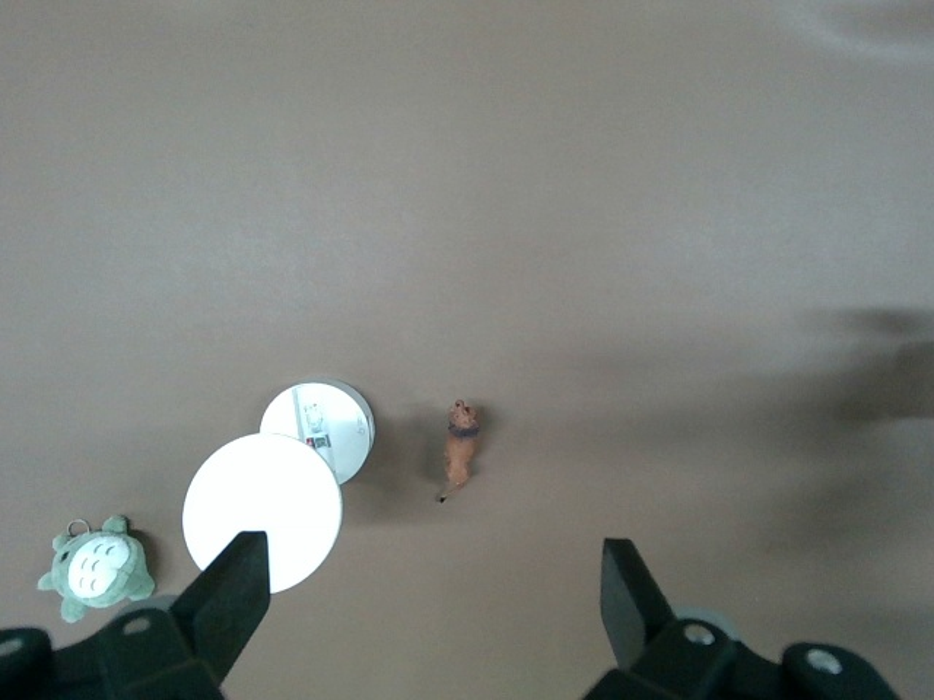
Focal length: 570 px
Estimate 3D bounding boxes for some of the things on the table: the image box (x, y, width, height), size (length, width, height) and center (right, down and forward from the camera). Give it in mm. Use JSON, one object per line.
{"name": "brown dog figurine", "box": [438, 400, 42, 103], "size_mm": [129, 32, 73], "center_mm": [-10, 115, 607]}

